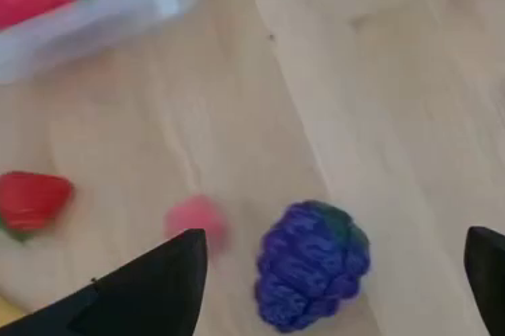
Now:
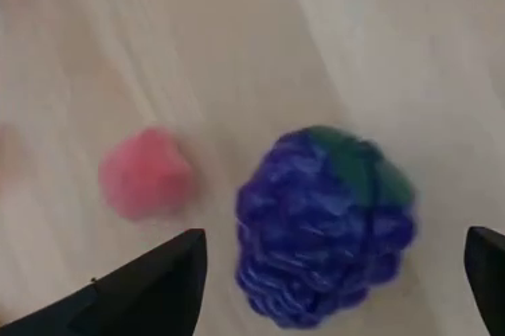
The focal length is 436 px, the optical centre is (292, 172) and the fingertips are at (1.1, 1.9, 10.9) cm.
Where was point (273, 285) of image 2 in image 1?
[281, 296]
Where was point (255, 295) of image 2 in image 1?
[266, 304]
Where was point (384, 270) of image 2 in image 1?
[350, 288]
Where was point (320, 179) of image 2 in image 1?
[317, 230]
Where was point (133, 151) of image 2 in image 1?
[188, 208]
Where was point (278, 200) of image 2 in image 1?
[289, 242]
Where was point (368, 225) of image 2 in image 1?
[343, 258]
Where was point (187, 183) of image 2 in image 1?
[221, 231]
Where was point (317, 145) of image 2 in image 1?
[314, 210]
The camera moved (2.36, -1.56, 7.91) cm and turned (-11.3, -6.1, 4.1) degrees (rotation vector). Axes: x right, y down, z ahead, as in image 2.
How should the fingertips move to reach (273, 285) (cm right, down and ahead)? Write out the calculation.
In image 1: (281, 296)
Lens distortion: small
Without the rotation = (281, 296) rotated by (11.3, 6.1, -4.1) degrees = (333, 206)
Disparity in y = 206 − 285 = -79 px
Pixels from centre = 206 − 172 = 34 px
Depth = (focal length × move down − pixels from centre × move ahead) ÷ disparity = (436 × (-1.56) − 34 × 7.91) ÷ (-79) = (-680.16 − 268.94) ÷ (-79) = -949.1 ÷ (-79) = 12.0 cm
Right of the camera = (x − centre x) × depth ÷ focal length = (273 − 292) × 12.0 ÷ 436 = -0.5 cm
Down from the camera = (y − centre y) × depth ÷ focal length = (285 − 172) × 12.0 ÷ 436 = 3.1 cm
From the fingertips = (right, down, depth) − fingertips = (-0.5, 3.1, 12.0) − (1.1, 1.9, 10.9) = (-1.6, 1.2, 1.1) cm
Between the fingers? maybe
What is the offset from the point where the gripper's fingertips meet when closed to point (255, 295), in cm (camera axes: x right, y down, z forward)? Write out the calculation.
In image 1: (266, 304)
Lens distortion: small
Without the rotation = (266, 304) rotated by (11.3, 6.1, -4.1) degrees = (319, 214)
Disparity in y = 214 − 295 = -81 px
Pixels from centre = 214 − 172 = 42 px
Depth = (focal length × move down − pixels from centre × move ahead) ÷ disparity = (436 × (-1.56) − 42 × 7.91) ÷ (-81) = (-680.16 − 332.22) ÷ (-81) = -1012.38 ÷ (-81) = 12.5 cm
Right of the camera = (x − centre x) × depth ÷ focal length = (255 − 292) × 12.5 ÷ 436 = -1.1 cm
Down from the camera = (y − centre y) × depth ÷ focal length = (295 − 172) × 12.5 ÷ 436 = 3.5 cm
From the fingertips = (right, down, depth) − fingertips = (-1.1, 3.5, 12.5) − (1.1, 1.9, 10.9) = (-2.2, 1.6, 1.6) cm
Between the fingers? no
